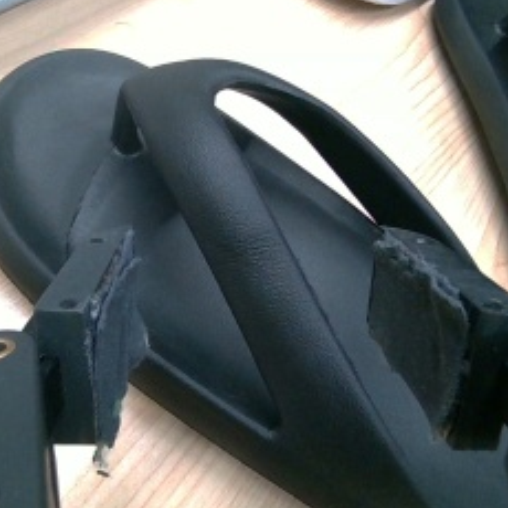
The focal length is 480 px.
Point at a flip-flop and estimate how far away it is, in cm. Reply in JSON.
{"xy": [104, 151], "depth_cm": 19.2}
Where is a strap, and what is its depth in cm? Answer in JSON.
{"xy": [171, 127], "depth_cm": 15.0}
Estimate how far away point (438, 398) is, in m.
0.082
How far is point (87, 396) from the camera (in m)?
0.074
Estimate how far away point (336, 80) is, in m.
0.269
